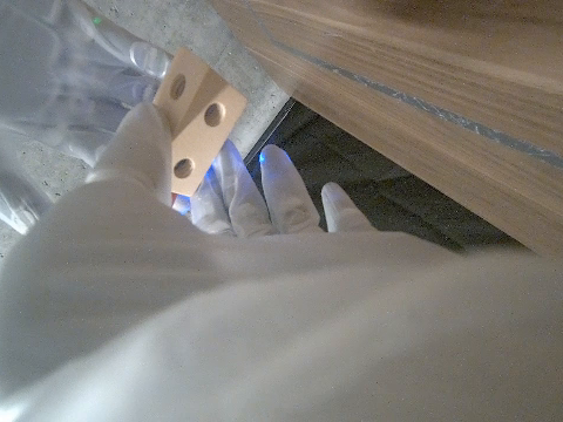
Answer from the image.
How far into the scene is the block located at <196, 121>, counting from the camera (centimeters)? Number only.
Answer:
11.0
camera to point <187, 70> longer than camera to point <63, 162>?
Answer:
no
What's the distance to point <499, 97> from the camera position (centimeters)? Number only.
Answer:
21.1
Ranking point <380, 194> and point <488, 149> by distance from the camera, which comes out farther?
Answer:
point <380, 194>
